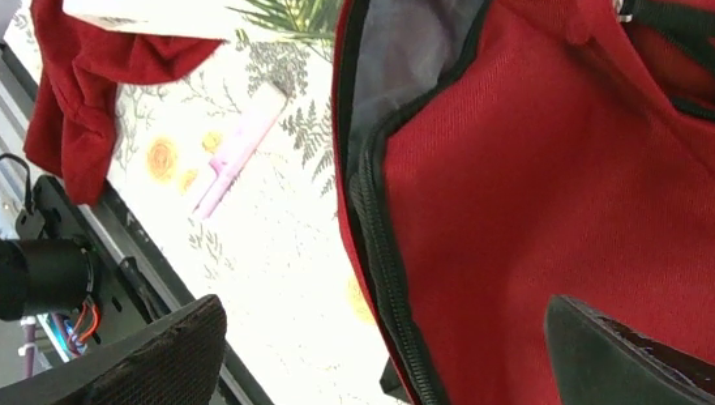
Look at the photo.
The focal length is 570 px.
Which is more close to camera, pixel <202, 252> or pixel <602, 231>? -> pixel <602, 231>
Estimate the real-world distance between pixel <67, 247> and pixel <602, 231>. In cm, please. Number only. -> 42.3
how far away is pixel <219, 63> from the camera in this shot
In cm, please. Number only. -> 43.8
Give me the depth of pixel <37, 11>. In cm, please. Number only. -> 50.2
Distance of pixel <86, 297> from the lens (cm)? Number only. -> 48.3
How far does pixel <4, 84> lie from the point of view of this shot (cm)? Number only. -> 58.8
